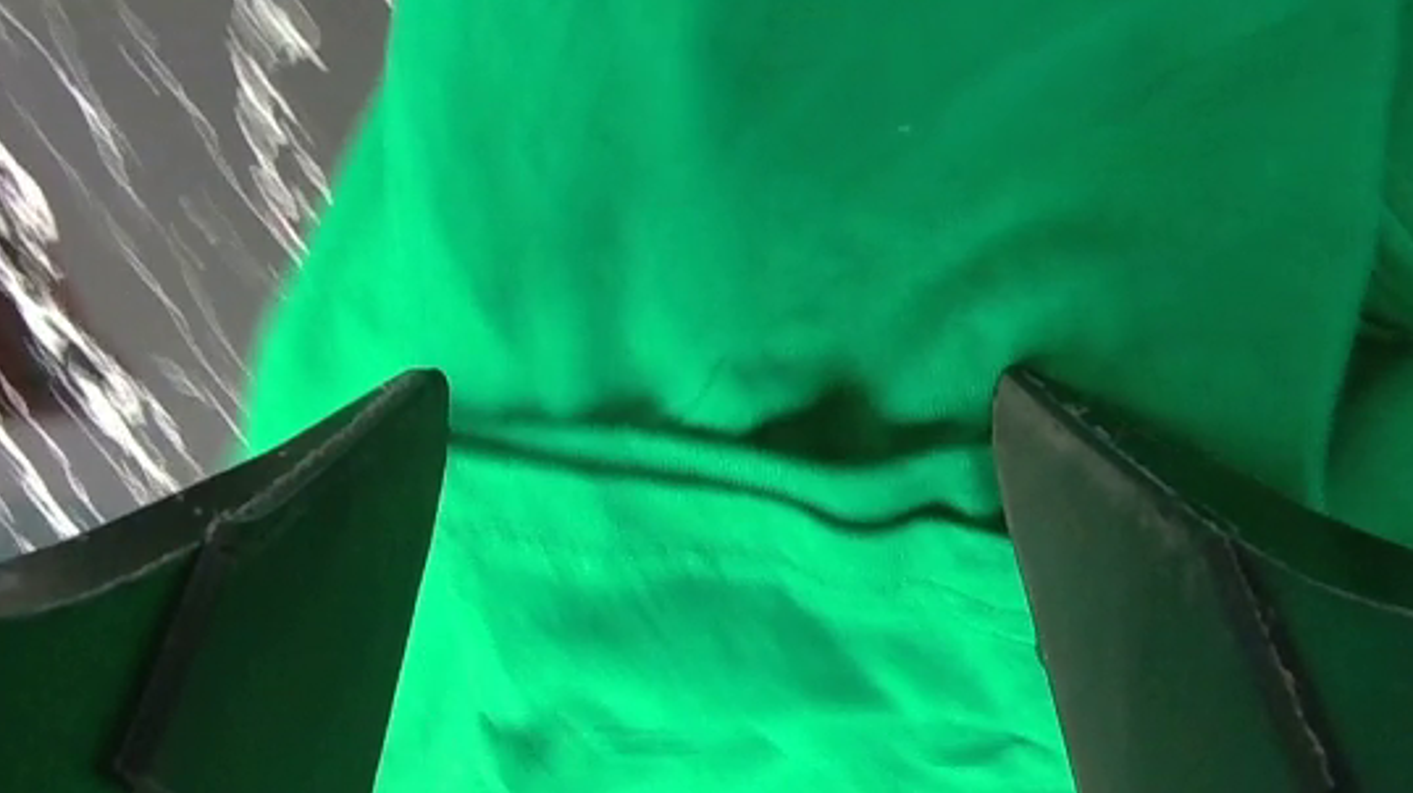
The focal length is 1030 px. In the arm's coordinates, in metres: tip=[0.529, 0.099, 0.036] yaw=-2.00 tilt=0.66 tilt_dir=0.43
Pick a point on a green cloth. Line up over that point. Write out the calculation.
Green cloth: at (915, 11)
Going straight down, the gripper lands at: (744, 369)
Error right in the picture ≈ 0.022 m
Error up in the picture ≈ 0.055 m
Picture right, in the arm's axes = (cos(yaw), sin(yaw)) = (cos(-2.00), sin(-2.00)) = (-0.416, -0.909)
Picture up, in the arm's axes = (-sin(yaw), cos(yaw)) = (0.909, -0.416)
Move = error right · picture right + error up · picture up = 0.022 · (-0.416, -0.909) + 0.055 · (0.909, -0.416) = (0.041, -0.043) m
Target = tip + move = (0.529, 0.099) + (0.041, -0.043) = (0.570, 0.056) m
Length of the move = √(0.041² + (-0.043)²) = 0.059 m
Lined up to begin with (within 0.02 m)? 0.059 ≥ 0.02, so no
